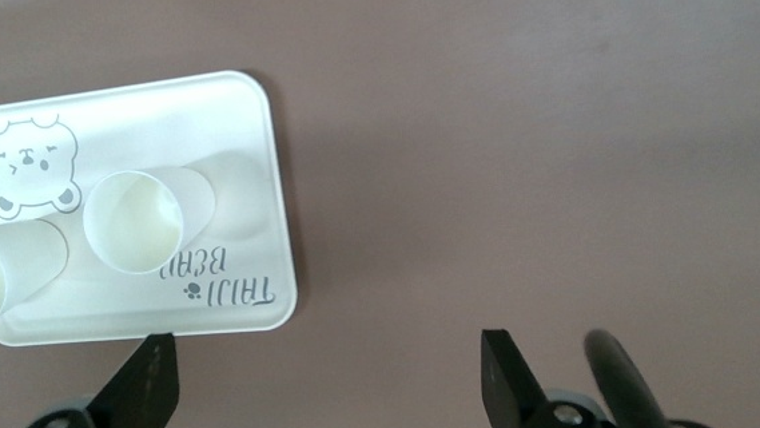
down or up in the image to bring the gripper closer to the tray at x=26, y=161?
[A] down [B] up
B
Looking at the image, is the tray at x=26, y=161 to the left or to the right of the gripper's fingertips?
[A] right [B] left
B
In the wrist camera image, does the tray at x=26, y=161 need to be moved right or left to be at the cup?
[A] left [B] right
B
